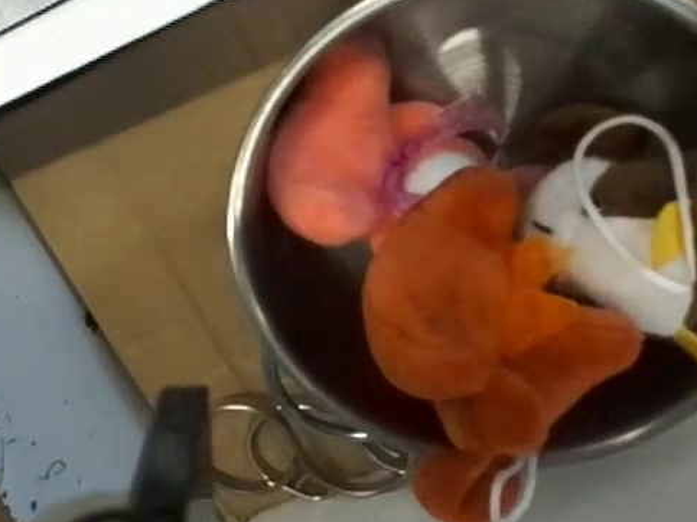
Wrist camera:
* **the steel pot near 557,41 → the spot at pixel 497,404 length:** 0.08m.
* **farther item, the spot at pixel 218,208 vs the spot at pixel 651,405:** The spot at pixel 218,208.
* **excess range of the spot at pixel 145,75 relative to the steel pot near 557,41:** 0.05m.
